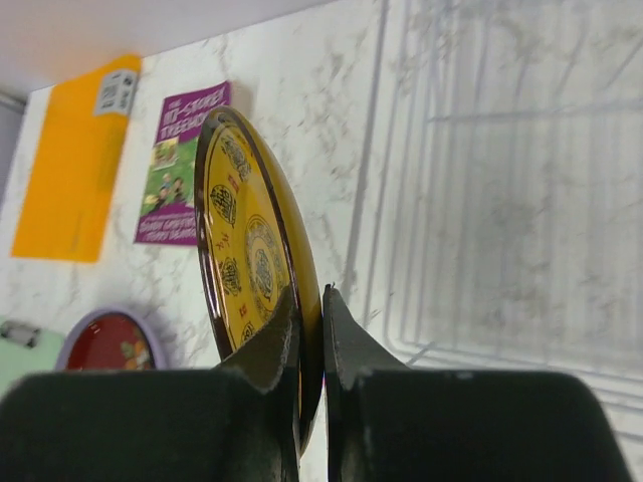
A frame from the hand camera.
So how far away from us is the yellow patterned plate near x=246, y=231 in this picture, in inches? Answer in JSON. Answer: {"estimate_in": 7.8}
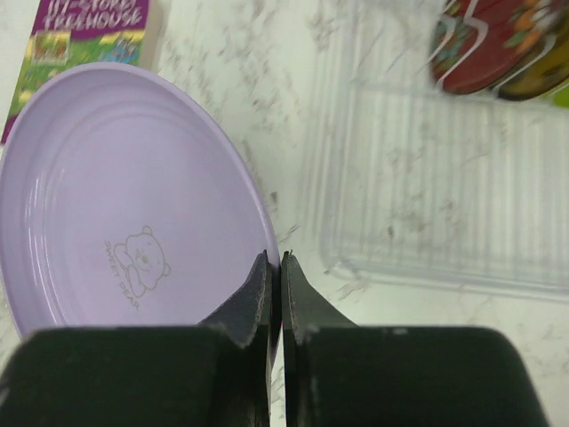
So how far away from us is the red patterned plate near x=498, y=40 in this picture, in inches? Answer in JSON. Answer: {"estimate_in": 12.4}
